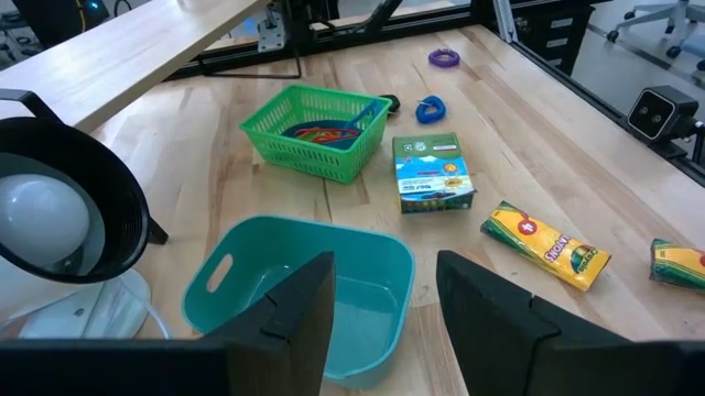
> How far in front of the end effector tip, along its axis, is the crayon box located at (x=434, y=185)?
9.3 in.
> Align with the colourful packet located at (x=676, y=260): left or right?
Right.
> How far do I need to slide sideways to line up with the crayon box?
Right 2.6 in.
> Distance, please: fingertips to the yellow crayon packet located at (x=576, y=262).
9.3 in.
> In the left-right direction, how far is the teal plastic bin located at (x=272, y=243) from the fingers?
Left 3.2 in.
